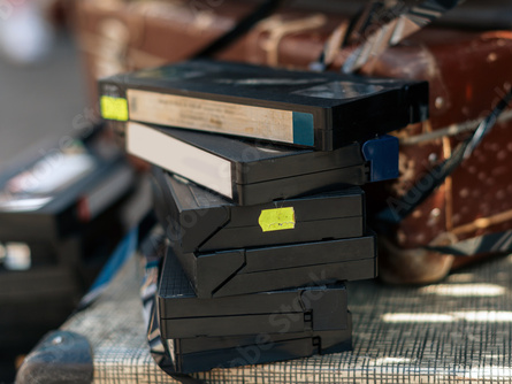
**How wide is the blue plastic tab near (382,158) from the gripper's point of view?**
2.6 centimetres.

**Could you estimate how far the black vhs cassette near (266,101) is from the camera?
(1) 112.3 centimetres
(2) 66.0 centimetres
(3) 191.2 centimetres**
2

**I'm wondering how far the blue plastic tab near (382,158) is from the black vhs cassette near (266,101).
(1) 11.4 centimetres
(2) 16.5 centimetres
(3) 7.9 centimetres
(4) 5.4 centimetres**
3

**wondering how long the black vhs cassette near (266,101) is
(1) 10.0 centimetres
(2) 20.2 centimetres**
2

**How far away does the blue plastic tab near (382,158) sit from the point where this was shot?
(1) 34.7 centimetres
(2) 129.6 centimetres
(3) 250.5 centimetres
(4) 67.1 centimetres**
4

